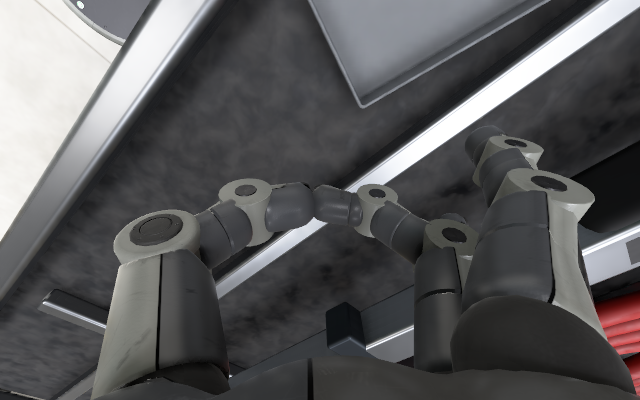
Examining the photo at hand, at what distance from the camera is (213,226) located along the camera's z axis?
106 mm

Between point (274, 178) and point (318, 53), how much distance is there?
23.3cm

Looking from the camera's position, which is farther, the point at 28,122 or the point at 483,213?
the point at 28,122

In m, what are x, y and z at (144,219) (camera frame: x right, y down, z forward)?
(-0.068, 0.008, 0.099)

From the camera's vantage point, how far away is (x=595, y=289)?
0.729m

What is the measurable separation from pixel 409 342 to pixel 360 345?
9.2cm

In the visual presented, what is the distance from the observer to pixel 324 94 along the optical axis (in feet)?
1.381

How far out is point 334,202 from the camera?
131mm

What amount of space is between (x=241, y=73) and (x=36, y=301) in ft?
2.825

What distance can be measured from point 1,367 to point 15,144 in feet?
3.799

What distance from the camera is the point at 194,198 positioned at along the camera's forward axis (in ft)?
1.726

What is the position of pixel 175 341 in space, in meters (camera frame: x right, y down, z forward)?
(-0.036, 0.035, 0.063)

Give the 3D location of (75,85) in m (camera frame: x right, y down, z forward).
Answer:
(-1.188, -0.556, 1.236)

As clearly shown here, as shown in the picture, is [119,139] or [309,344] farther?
[309,344]

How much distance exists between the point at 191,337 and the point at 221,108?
0.431m

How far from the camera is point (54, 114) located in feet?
4.291

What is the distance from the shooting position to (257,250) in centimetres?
55.3

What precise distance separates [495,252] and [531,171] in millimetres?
50

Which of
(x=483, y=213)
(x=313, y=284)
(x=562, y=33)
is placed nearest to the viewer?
(x=562, y=33)

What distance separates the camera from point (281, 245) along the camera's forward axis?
0.537 m

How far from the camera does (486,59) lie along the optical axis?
1.307 feet

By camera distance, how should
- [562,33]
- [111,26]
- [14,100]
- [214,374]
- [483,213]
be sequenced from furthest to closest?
[14,100] → [111,26] → [483,213] → [562,33] → [214,374]
